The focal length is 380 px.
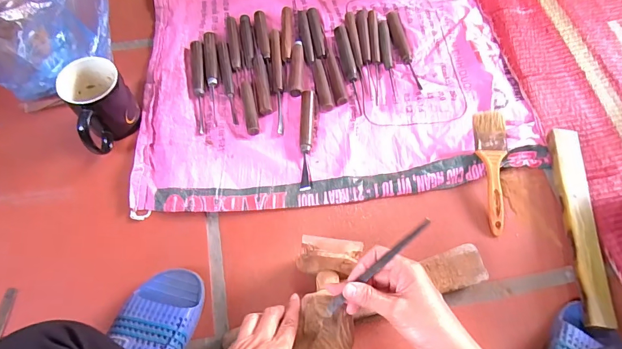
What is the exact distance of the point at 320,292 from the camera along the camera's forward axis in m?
0.428

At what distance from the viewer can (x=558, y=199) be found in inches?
21.69

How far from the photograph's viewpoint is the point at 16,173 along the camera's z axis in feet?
1.854

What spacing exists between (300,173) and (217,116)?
0.554 ft

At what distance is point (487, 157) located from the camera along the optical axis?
54.5cm

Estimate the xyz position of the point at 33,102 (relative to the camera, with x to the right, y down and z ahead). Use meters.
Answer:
(-0.442, -0.115, 0.601)

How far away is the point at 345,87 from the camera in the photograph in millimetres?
630

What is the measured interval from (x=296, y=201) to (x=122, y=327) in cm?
26.1

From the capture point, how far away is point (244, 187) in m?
0.549

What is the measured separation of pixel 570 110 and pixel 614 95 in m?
0.086

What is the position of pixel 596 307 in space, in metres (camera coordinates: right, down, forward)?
(0.346, 0.162, 0.458)

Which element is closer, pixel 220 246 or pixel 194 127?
pixel 220 246

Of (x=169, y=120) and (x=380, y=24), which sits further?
(x=380, y=24)

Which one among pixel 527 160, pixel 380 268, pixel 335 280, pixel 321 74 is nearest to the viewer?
pixel 380 268

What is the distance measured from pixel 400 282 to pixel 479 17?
56.3cm

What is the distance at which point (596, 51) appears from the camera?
66.5cm

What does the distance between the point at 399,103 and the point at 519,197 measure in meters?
0.231

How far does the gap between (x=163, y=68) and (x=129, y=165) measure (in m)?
0.179

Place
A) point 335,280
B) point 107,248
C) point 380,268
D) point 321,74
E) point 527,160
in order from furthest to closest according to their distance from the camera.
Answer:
1. point 321,74
2. point 527,160
3. point 107,248
4. point 335,280
5. point 380,268

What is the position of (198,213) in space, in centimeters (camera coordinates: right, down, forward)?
(-15.9, 5.5, 53.4)

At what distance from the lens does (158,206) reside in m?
0.529

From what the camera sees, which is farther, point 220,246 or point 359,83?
point 359,83

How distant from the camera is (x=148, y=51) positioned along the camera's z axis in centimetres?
67.2
